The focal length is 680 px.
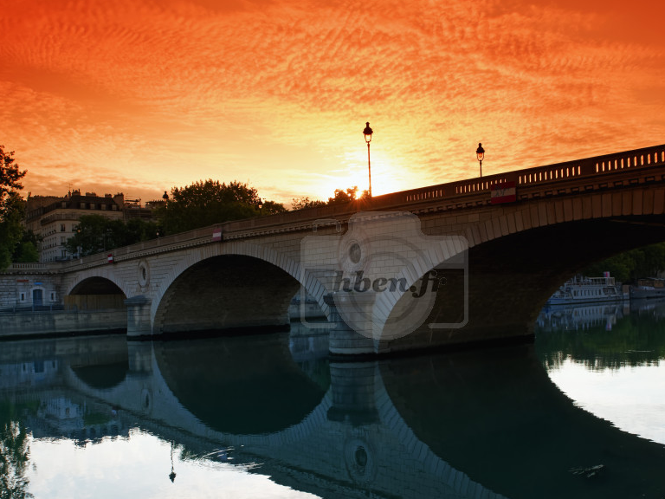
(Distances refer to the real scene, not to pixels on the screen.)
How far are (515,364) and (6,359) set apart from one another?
24.7 meters

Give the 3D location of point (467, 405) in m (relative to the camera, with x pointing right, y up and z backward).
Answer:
(3.68, -4.27, -18.20)

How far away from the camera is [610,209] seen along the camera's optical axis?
18379mm

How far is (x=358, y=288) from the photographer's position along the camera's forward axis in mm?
26710

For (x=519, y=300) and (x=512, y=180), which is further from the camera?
(x=519, y=300)

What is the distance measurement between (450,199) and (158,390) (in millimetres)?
12003

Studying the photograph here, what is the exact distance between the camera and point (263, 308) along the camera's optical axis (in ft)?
153

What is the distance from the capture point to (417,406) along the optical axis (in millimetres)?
18484

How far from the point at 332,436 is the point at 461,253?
9536 millimetres

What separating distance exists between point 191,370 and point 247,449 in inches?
583

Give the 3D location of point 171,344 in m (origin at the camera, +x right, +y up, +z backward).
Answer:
(-9.51, -5.66, -41.10)

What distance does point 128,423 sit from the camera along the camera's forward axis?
18334mm

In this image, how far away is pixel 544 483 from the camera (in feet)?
35.3

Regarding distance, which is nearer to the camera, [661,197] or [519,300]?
[661,197]

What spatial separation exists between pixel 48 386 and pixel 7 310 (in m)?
25.5

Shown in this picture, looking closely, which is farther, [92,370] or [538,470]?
[92,370]

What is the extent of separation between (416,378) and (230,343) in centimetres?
1956

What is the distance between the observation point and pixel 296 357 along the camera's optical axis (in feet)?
105

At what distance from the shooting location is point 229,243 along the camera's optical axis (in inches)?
1395

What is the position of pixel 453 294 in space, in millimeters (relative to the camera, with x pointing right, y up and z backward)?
(4871, -1831, -27030)

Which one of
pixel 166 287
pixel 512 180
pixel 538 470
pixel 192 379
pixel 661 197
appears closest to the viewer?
pixel 538 470

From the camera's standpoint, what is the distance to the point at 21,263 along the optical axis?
5963 cm

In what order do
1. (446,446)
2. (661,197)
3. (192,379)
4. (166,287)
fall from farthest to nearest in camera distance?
(166,287) → (192,379) → (661,197) → (446,446)
